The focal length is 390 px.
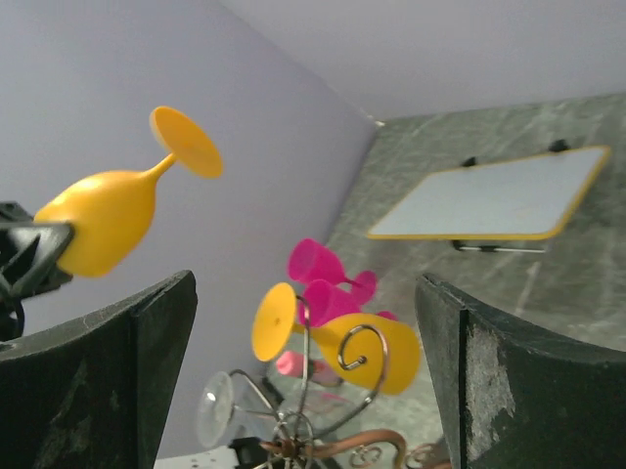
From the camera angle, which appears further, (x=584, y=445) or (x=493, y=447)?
(x=493, y=447)

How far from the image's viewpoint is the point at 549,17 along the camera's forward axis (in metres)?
0.484

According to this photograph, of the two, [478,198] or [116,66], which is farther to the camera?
[116,66]

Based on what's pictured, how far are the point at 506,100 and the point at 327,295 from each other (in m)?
0.474

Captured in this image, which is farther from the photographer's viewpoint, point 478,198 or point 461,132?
point 461,132

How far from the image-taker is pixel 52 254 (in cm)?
33.4

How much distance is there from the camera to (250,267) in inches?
35.45

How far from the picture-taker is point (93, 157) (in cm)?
70.4

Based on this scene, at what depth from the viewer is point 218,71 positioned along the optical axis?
2.607 feet

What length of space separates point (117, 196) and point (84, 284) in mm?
493

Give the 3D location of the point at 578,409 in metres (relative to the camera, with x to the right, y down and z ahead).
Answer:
(0.041, 0.029, 0.061)

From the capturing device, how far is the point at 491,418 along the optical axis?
0.298ft

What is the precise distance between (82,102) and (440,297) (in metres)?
0.769

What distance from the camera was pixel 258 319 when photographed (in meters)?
0.393

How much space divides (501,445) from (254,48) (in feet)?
2.889

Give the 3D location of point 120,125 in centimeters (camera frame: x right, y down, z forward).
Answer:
(-37.6, -20.0, 71.9)

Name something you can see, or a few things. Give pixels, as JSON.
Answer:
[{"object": "rack", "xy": [358, 414]}, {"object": "glass", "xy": [108, 220]}]

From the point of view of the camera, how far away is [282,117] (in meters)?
0.882
